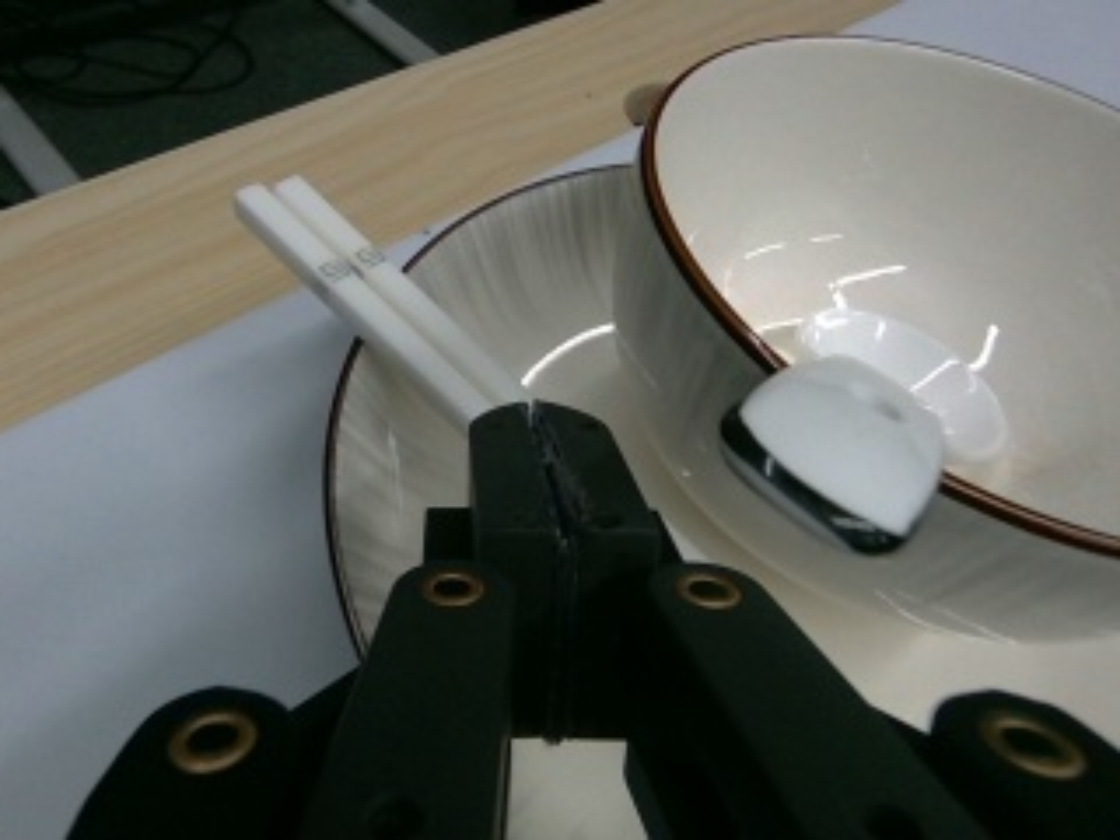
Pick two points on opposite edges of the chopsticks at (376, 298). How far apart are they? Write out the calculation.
Actual span: about 1.3 cm
Endpoints: (351, 324), (400, 274)
Span in the image = sqrt((400 - 351)^2 + (324 - 274)^2) = 70 px
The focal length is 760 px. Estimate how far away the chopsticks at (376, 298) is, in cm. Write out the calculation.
Depth = focal length * actual span / span in the image = 760 * 1.3 / 70 = 14.1 cm
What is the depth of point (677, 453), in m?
0.119
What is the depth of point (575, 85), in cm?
30.4
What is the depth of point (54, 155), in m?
1.187
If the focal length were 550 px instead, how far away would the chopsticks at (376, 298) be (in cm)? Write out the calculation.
Depth = focal length * actual span / span in the image = 550 * 1.3 / 70 = 10.2 cm
